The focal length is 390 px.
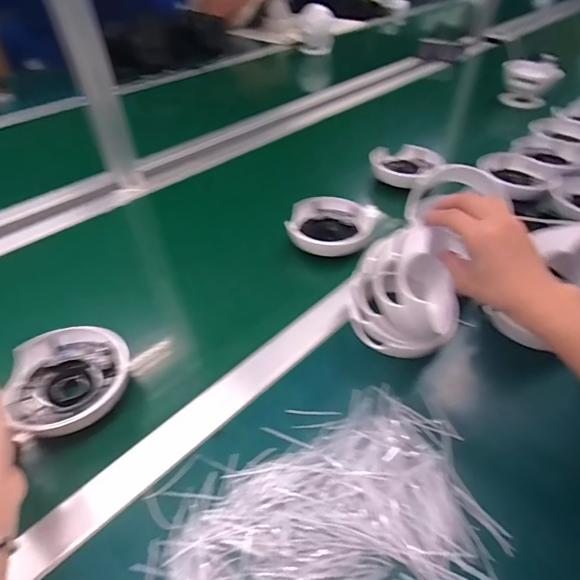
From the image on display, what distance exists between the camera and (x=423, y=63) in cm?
119.9

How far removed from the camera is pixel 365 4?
1.73 meters

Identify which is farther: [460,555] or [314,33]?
[314,33]

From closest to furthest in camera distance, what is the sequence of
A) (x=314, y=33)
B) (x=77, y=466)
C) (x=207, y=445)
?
(x=207, y=445), (x=77, y=466), (x=314, y=33)

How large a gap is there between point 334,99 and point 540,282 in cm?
93.9

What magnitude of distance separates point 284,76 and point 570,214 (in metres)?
1.49

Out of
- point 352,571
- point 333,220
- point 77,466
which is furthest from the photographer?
point 333,220

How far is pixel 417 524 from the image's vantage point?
1.034 ft

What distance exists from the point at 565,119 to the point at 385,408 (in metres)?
0.81

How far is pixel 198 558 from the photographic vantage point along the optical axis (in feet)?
0.98

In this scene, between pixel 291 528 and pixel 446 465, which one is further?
pixel 446 465

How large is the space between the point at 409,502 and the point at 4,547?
0.30m

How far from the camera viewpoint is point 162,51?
1166 mm

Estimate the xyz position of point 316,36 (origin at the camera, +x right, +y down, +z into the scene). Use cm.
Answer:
(9.3, -88.4, 136.0)

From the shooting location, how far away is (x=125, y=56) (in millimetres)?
1146

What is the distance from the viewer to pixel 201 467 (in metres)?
0.35

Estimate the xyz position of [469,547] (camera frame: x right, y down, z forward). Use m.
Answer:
(0.141, 0.202, 0.305)

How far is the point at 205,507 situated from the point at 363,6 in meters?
2.05

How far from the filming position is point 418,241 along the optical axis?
36.6 centimetres

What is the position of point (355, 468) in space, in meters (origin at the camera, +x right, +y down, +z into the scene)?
(0.058, 0.157, 0.343)

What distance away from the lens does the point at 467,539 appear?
1.016ft

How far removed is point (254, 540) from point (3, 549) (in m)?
0.17

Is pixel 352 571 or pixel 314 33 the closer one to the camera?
pixel 352 571
